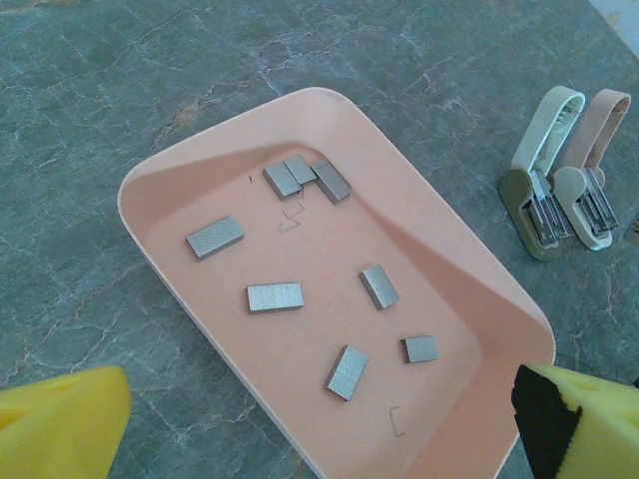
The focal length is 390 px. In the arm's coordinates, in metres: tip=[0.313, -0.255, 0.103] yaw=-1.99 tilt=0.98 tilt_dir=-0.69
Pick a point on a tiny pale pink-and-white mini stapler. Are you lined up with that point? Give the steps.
Tiny pale pink-and-white mini stapler: pixel (559, 191)
Going straight down, the gripper lands at: (243, 411)
Offset right in the picture: about 0.231 m
Offset up in the picture: about 0.161 m
Picture right, in the arm's axes = (cos(yaw), sin(yaw)) = (cos(-1.99), sin(-1.99)) = (-0.407, -0.913)
Picture up, in the arm's axes = (-sin(yaw), cos(yaw)) = (0.913, -0.407)
Move = offset right * picture right + offset up * picture up = 0.231 * (-0.407, -0.913) + 0.161 * (0.913, -0.407) = (0.053, -0.276) m
New position = tip + move = (0.313, -0.255) + (0.053, -0.276) = (0.366, -0.531) m
Length of the move = sqrt(0.053^2 + (-0.276)^2) = 0.281 m
Lined up (within 0.02 m)? 0.281 >= 0.02, so no
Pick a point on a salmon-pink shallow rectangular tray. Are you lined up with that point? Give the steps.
Salmon-pink shallow rectangular tray: pixel (469, 300)
Going straight down, the gripper lands at: (243, 411)
Offset right in the picture: about 0.116 m
Offset up in the picture: about 0.057 m
Picture right, in the arm's axes = (cos(yaw), sin(yaw)) = (cos(-1.99), sin(-1.99)) = (-0.407, -0.913)
Picture up, in the arm's axes = (-sin(yaw), cos(yaw)) = (0.913, -0.407)
Move = offset right * picture right + offset up * picture up = 0.116 * (-0.407, -0.913) + 0.057 * (0.913, -0.407) = (0.005, -0.129) m
New position = tip + move = (0.313, -0.255) + (0.005, -0.129) = (0.318, -0.384) m
Length of the move = sqrt(0.005^2 + (-0.129)^2) = 0.129 m
Lined up (within 0.02 m)? 0.129 >= 0.02, so no
